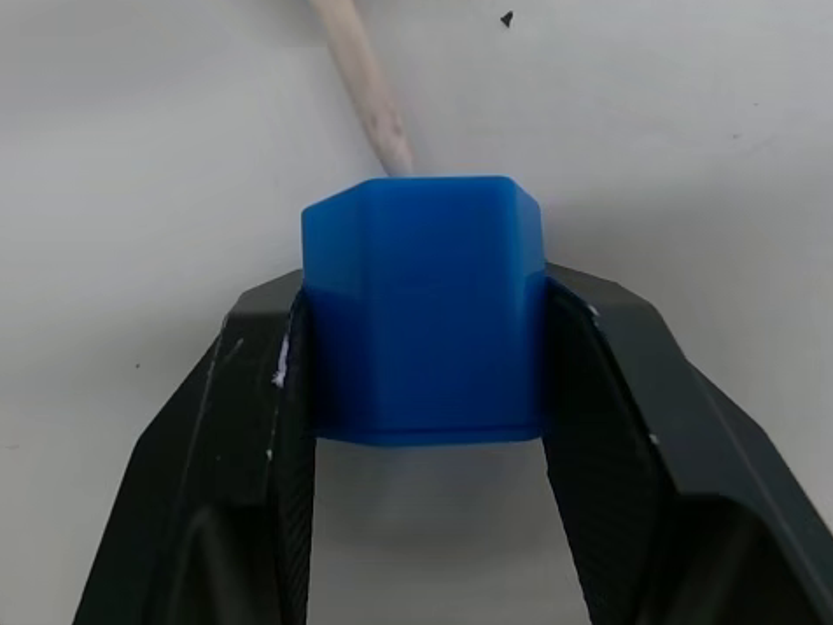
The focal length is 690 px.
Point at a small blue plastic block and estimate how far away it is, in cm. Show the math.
Pixel: (422, 268)
Opposite edges: (421, 178), (426, 443)
Size in pixels = sqrt((426 - 421)^2 + (443 - 178)^2) = 265 px
True size: about 3.0 cm
Depth = focal length * true size / size in pixels = 690 * 3.0 / 265 = 7.8 cm
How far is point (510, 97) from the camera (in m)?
0.106
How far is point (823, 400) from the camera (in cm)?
9.5
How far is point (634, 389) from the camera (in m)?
0.063
